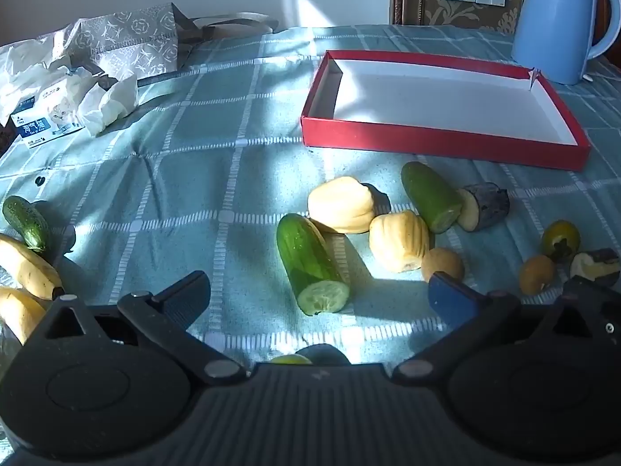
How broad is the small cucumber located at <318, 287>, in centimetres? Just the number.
3.0
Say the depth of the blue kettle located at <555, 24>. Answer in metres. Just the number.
0.404
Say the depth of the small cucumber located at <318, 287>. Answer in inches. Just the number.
7.7
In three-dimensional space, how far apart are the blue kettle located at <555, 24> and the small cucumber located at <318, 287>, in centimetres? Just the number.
57.2
